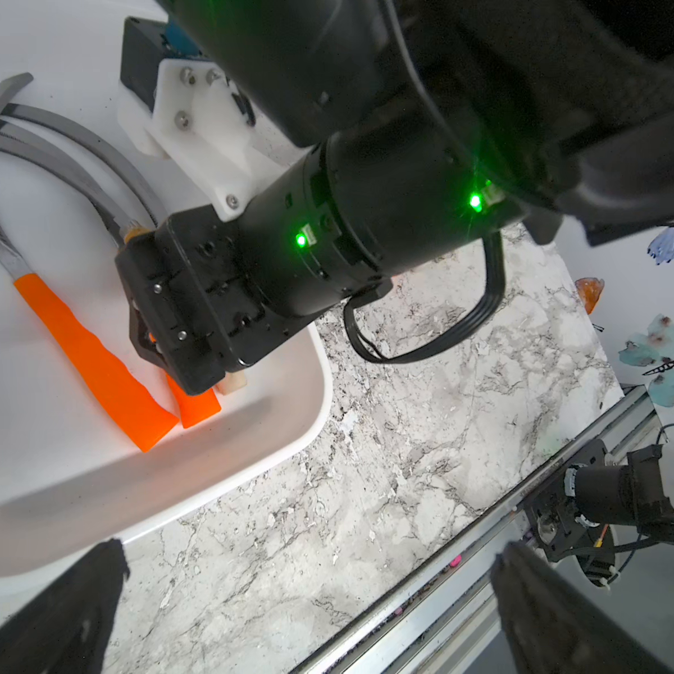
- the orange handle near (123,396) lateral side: left
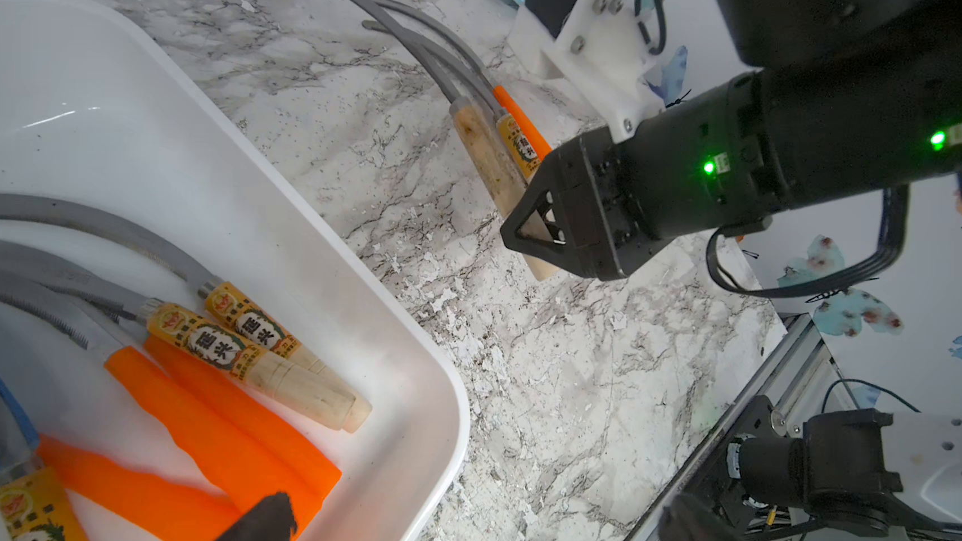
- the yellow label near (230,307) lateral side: left
